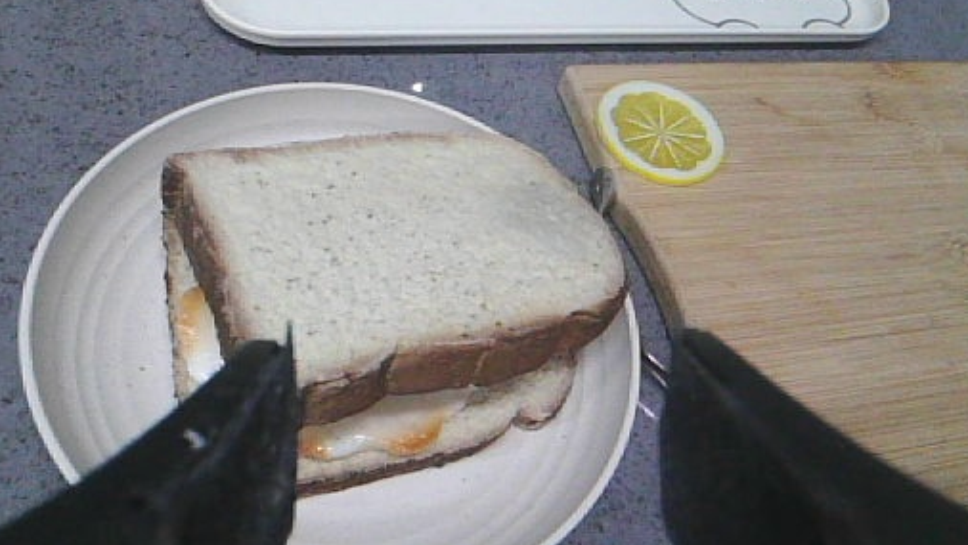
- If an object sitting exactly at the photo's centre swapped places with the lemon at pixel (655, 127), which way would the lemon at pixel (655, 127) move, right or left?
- Left
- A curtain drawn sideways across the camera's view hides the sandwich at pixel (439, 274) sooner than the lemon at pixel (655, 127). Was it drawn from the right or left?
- Left
